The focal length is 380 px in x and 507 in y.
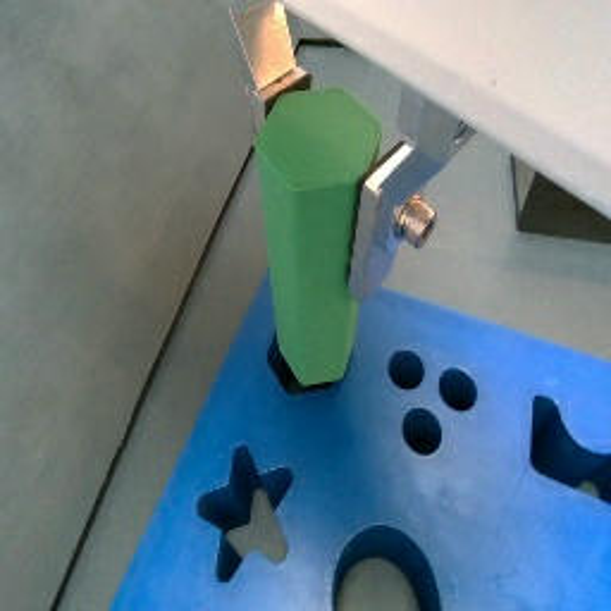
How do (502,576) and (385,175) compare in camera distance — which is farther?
(502,576)

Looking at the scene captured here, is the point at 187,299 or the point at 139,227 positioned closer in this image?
the point at 139,227

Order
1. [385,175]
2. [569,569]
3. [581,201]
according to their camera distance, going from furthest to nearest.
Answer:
[581,201] → [569,569] → [385,175]

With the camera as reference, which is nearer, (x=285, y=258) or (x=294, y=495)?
(x=285, y=258)

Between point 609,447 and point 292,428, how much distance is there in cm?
14.6

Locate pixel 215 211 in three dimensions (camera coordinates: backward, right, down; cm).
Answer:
(-33.5, -7.4, -6.5)

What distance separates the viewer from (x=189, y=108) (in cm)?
33.6

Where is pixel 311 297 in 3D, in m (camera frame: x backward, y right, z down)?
(-0.141, 0.005, -0.003)

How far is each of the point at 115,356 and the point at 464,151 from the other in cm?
33.2

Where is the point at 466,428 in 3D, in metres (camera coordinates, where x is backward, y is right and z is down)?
(-0.179, 0.081, 0.044)

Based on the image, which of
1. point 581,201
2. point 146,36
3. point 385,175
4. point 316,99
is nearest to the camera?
point 385,175

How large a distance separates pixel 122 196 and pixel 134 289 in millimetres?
54

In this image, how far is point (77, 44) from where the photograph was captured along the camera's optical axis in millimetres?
278

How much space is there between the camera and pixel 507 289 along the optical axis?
0.276 meters

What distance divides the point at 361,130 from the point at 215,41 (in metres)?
0.321

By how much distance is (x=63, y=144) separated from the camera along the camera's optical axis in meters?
0.255

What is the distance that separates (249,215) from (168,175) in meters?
0.075

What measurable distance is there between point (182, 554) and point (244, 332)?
9.2 centimetres

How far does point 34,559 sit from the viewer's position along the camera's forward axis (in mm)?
200

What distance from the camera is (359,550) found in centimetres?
18.0

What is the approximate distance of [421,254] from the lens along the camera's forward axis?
0.301 m

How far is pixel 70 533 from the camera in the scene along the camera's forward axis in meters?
0.214

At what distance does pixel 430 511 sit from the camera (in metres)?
0.163
